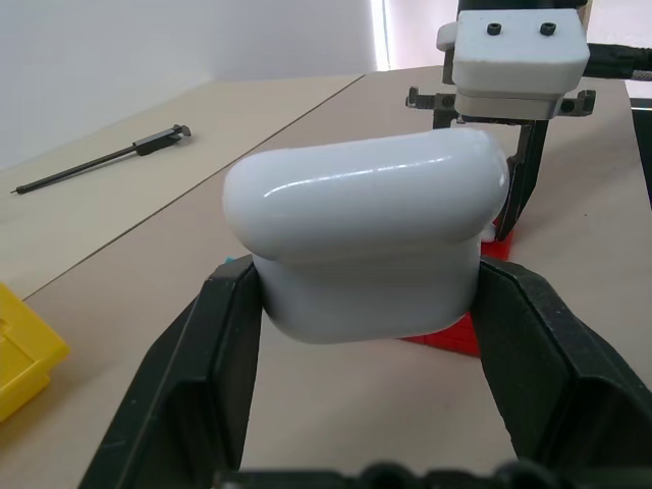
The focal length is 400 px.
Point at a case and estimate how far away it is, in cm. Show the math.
Pixel: (368, 246)
Edge pixels: (252, 254), (489, 225)
Apparent span = √((489 - 252)² + (254 - 225)²) = 239 px
Actual span ≈ 4.3 cm
Distance = focal length × actual span / apparent span = 400 × 4.3 / 239 = 7.2 cm
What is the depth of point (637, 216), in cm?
25.0
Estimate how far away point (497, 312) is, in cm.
8.2
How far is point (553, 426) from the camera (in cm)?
6.4
